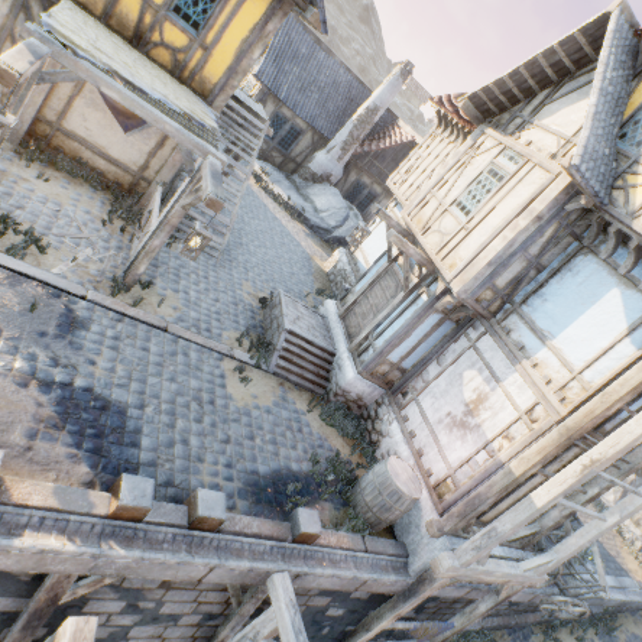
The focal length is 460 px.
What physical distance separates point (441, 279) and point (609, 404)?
415 cm

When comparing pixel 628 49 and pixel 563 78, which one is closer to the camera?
pixel 628 49

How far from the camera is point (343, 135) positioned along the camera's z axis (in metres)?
22.0

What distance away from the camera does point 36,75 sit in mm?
7242

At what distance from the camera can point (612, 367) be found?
723 cm

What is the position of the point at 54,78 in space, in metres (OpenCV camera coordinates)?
(-3.96, -3.66, 7.35)

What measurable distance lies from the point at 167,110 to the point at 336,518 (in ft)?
25.3

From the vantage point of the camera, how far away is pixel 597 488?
29.4 ft

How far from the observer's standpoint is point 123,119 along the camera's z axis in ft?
34.4

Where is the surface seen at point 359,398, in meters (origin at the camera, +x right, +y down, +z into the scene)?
(0.95, 1.81, 10.90)

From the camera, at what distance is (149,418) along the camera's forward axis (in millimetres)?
7366

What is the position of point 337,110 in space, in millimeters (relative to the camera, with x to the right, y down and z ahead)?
(923, -10525, 22839)

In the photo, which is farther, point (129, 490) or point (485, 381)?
point (485, 381)

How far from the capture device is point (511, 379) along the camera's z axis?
862 cm

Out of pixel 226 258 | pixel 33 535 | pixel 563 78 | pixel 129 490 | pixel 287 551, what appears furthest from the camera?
pixel 226 258

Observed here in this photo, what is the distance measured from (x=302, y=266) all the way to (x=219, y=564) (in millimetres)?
11443

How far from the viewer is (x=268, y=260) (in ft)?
48.5

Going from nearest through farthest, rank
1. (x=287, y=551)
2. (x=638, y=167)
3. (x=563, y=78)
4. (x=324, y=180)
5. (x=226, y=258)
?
1. (x=287, y=551)
2. (x=638, y=167)
3. (x=563, y=78)
4. (x=226, y=258)
5. (x=324, y=180)

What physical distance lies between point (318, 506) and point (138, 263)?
5.47 m

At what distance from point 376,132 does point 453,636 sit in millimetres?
22052

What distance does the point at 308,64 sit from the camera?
21803 mm

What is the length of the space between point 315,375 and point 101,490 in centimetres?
561

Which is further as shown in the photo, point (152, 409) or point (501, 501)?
point (501, 501)
